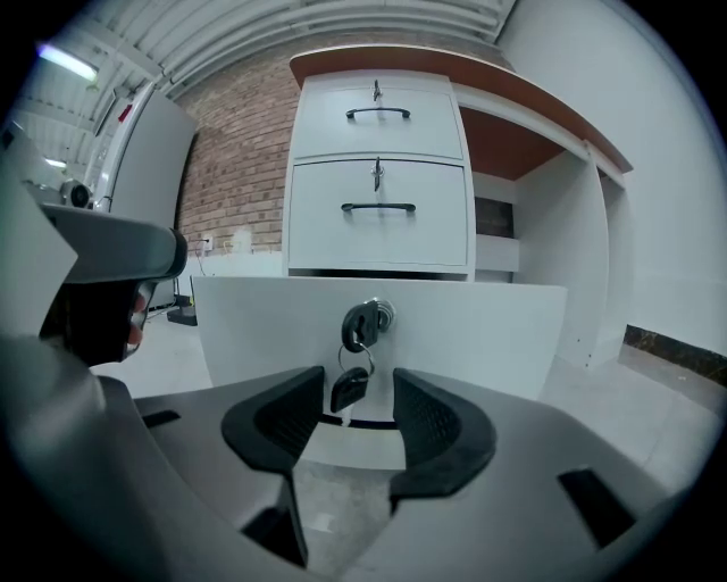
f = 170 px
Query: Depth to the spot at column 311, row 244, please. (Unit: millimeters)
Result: 274 mm
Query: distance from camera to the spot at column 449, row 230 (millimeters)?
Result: 253 mm
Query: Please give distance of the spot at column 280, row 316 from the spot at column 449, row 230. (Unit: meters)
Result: 0.270 m
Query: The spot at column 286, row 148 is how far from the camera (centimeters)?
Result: 77.7 cm
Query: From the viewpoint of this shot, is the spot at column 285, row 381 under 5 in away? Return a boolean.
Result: True
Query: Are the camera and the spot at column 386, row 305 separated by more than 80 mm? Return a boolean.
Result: True
